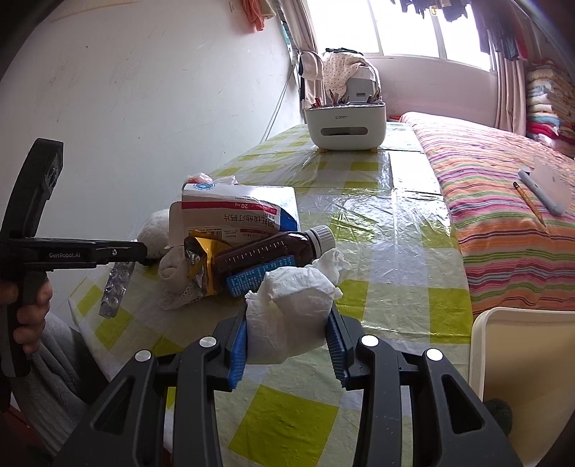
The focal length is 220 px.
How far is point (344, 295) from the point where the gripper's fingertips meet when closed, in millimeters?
72

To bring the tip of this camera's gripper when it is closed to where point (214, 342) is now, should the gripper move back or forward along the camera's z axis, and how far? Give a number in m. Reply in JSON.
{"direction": "back", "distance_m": 0.053}

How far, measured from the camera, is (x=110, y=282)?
0.519 ft

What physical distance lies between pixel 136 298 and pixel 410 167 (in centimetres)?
51.8

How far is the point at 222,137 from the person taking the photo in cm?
86.0

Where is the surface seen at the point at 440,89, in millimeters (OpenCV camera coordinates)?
(1721, -1746, 1573)

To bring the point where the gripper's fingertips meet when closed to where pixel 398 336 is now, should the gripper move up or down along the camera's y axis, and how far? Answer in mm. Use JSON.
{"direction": "down", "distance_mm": 31}

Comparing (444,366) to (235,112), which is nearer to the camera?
(444,366)

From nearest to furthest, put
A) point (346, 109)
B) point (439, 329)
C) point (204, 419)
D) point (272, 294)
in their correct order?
point (204, 419), point (272, 294), point (439, 329), point (346, 109)

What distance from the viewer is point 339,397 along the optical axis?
115mm

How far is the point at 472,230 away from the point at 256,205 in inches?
11.55

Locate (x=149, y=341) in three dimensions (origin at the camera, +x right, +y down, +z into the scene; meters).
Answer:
(-0.136, 0.095, 0.171)

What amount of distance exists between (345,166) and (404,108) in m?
2.402

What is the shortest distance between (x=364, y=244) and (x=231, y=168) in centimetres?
46.3

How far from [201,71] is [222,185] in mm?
828

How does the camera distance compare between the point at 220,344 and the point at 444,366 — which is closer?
the point at 444,366

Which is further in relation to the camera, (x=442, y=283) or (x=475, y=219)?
(x=475, y=219)

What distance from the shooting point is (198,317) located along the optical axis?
190mm

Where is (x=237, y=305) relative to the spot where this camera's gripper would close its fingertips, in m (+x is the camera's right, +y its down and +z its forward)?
(-0.048, 0.019, 0.065)

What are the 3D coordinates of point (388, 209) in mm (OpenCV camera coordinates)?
(135, -47, 273)

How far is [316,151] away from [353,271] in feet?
1.468

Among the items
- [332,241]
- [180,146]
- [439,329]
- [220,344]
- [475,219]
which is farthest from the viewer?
[180,146]

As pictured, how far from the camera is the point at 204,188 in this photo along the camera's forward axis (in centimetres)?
21.6

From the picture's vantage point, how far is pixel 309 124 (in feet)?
1.600

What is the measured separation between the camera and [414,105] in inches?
72.80

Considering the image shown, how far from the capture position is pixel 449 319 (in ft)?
0.444

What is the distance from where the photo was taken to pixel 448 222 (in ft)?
0.740
